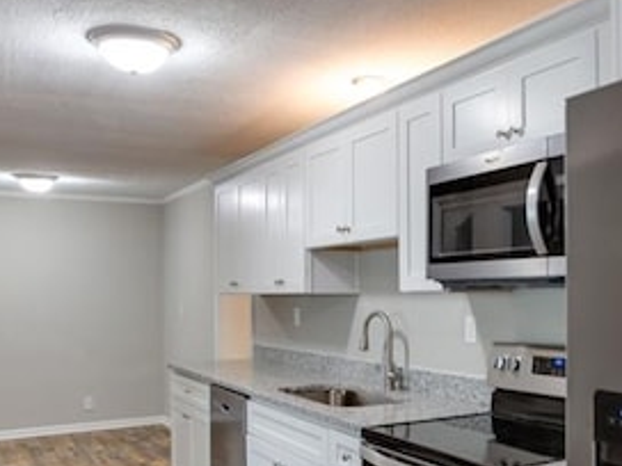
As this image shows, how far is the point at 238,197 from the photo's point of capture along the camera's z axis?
5.14 metres

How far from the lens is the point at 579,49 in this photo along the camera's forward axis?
7.31 feet

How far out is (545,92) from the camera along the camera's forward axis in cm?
235

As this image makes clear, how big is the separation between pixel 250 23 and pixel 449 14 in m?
0.74

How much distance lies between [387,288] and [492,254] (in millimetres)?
1490

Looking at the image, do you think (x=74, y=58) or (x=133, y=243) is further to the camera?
(x=133, y=243)

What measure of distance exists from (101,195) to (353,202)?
16.0 feet

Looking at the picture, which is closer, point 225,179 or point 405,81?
point 405,81

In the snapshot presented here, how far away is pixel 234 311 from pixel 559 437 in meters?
4.03

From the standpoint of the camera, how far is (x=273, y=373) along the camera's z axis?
4.75m

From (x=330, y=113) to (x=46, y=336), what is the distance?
4752mm

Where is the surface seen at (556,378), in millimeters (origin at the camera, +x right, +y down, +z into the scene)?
(895, 527, 2540)

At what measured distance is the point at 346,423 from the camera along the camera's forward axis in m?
2.73

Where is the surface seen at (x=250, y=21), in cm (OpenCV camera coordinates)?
(-21, -77, 282)

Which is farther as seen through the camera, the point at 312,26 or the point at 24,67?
the point at 24,67

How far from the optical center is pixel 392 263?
388 centimetres

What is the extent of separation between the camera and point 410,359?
3631 mm

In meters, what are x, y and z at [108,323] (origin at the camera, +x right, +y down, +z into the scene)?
(-2.06, 0.96, 7.89)

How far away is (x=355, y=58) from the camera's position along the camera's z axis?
3208mm

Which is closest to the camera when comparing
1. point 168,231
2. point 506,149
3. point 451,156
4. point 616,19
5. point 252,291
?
point 616,19

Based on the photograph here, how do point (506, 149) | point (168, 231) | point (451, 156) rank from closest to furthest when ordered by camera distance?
1. point (506, 149)
2. point (451, 156)
3. point (168, 231)

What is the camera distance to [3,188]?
746 cm

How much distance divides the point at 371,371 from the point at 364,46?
5.87ft
